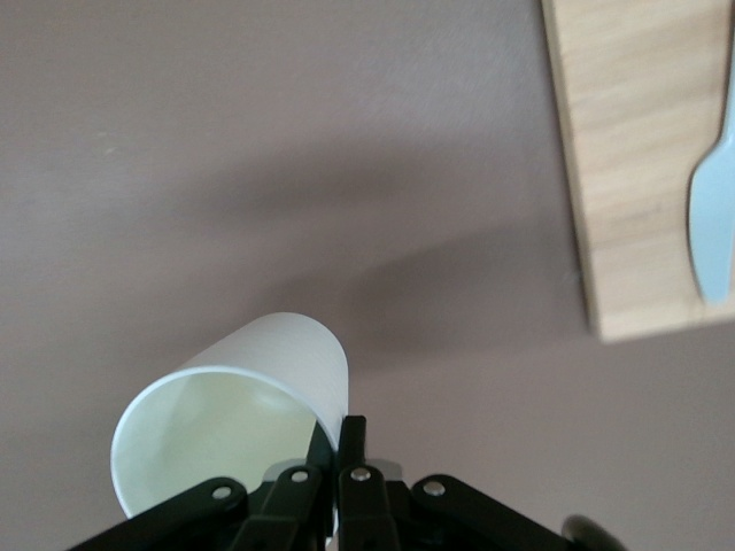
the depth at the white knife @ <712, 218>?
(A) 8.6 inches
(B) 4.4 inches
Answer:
(A) 8.6 inches
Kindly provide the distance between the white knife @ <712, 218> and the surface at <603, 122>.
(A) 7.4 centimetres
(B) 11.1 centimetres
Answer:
(A) 7.4 centimetres
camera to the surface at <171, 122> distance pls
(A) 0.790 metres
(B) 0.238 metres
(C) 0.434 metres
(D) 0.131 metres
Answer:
(B) 0.238 metres
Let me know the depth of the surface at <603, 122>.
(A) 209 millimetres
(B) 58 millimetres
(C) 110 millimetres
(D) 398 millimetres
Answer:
(A) 209 millimetres
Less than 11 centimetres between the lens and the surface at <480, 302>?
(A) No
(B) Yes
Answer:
(A) No
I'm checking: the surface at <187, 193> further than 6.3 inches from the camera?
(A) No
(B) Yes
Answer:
(B) Yes
